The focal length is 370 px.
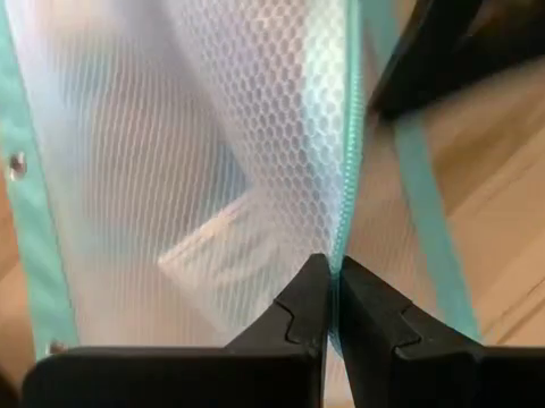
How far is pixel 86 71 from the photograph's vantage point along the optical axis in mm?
210

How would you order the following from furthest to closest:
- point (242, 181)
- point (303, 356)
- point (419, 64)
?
1. point (242, 181)
2. point (419, 64)
3. point (303, 356)

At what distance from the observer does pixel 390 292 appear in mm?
76

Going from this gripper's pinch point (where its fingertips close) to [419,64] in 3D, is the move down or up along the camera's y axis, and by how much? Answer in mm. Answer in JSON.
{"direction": "up", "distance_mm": 71}

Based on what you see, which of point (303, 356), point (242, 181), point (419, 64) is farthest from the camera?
point (242, 181)

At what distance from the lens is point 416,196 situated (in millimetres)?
211

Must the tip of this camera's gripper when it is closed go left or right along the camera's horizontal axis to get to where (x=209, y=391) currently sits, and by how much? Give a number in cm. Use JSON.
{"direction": "left", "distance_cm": 2.3}

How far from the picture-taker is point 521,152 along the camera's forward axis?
0.681ft

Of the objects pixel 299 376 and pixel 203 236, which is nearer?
pixel 299 376

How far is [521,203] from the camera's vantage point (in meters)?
0.207

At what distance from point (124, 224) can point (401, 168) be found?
16.2 cm

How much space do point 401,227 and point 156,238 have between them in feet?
0.461

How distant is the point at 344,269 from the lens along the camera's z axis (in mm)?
91

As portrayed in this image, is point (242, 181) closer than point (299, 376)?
No

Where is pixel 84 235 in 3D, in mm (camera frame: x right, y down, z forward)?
(-108, 18, 216)

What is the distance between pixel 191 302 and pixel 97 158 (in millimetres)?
97

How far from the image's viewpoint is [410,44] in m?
0.129

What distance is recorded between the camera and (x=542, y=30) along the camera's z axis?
11.0 cm

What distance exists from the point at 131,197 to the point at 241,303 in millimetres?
85

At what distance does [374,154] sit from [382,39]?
0.065 m

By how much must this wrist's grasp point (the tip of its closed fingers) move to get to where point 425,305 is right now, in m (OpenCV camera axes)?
(0.074, 0.040, 0.102)

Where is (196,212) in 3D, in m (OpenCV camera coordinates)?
(-0.041, 0.005, 0.203)

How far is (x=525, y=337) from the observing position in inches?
8.15

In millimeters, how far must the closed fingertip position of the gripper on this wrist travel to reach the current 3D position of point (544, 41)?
100

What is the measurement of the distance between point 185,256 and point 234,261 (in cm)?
2.9

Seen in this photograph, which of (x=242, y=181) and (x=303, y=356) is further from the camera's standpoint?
(x=242, y=181)

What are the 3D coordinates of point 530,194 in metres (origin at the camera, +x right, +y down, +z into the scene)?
(0.153, -0.006, 0.207)
